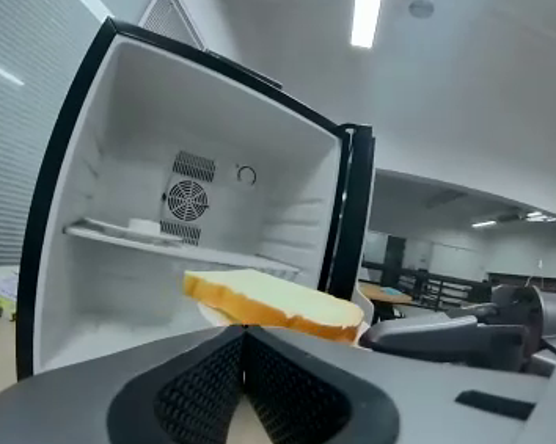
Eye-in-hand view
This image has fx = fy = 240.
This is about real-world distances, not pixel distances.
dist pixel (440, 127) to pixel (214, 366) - 3.57 m
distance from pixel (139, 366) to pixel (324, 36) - 3.09 m
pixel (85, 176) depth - 0.25 m
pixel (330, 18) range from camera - 1.98 m
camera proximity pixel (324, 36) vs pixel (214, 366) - pixel (214, 366)
